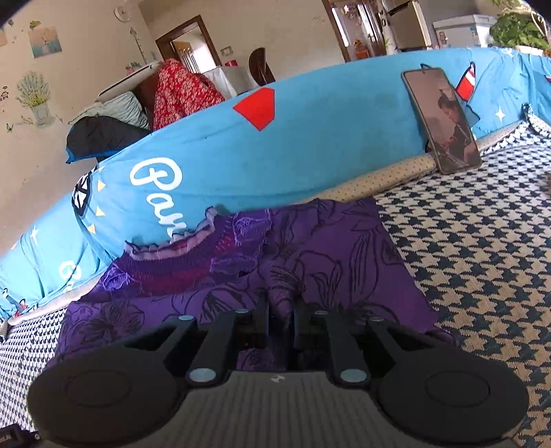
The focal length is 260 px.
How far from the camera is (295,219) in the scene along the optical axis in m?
0.285

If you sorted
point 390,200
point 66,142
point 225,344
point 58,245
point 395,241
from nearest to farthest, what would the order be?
1. point 225,344
2. point 395,241
3. point 390,200
4. point 58,245
5. point 66,142

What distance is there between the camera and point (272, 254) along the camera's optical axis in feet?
0.909

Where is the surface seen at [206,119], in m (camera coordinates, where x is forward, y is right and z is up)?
(0.325, -0.099, 0.169)

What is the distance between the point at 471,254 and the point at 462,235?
0.025 metres

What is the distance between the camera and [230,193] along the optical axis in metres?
0.345

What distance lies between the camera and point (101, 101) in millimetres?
1041

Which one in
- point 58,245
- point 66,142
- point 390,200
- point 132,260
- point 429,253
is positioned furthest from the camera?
point 66,142

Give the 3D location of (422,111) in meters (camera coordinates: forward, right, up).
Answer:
(0.284, 0.203, 0.178)

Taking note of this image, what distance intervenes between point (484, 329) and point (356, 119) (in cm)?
29.3

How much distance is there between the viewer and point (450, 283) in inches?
6.95

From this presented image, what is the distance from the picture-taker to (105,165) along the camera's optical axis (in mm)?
352

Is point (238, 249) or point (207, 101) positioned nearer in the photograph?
point (238, 249)

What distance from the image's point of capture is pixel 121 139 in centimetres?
115.7

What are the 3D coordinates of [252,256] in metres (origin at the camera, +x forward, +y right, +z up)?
(0.283, -0.026, -0.019)

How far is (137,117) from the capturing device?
45.52 inches

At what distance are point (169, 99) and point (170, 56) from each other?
332.6 centimetres

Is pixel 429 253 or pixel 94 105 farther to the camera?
pixel 94 105

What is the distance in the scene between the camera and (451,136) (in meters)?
0.275

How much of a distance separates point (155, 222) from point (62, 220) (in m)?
0.219

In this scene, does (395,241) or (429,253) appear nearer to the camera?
(429,253)

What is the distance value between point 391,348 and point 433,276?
6.35 inches

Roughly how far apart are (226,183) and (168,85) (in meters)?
1.074
